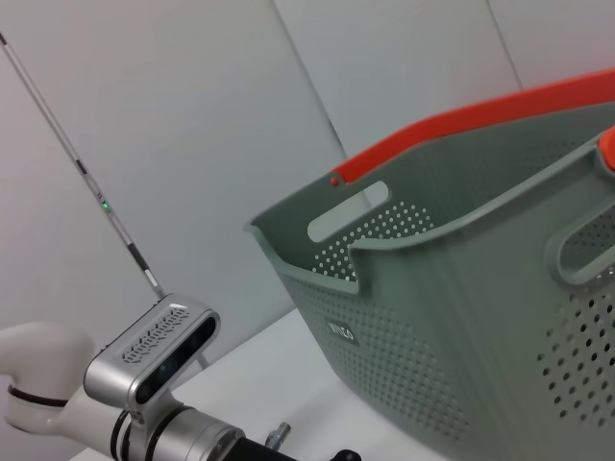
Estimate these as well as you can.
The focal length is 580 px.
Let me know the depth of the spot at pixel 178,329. Roughly 40.0 cm
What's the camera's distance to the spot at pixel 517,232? Roughly 31.7 cm
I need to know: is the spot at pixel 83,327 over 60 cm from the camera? Yes
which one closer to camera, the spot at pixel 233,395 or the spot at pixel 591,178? The spot at pixel 591,178
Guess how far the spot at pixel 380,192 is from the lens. Roughly 94.1 cm
